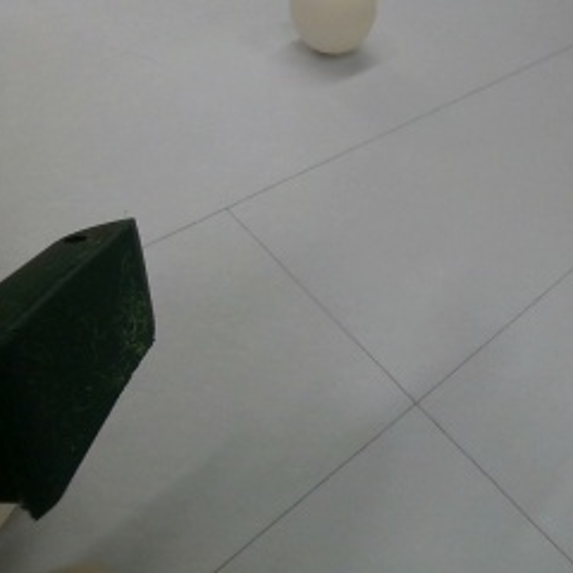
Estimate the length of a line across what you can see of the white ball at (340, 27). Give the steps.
True size ≈ 3.3 cm
Edges: (297, 27), (371, 27)
Size in the image = 371 - 297 = 74 px
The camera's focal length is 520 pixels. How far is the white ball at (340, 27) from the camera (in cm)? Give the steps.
Depth = focal length × true size / size in the image = 520 × 3.3 / 74 = 23.2 cm
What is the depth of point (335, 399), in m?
0.135
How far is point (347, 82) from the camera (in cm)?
23.2
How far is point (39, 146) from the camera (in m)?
0.182
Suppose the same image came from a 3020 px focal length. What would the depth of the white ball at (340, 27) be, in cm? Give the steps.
Depth = focal length × true size / size in the image = 3020 × 3.3 / 74 = 134.7 cm
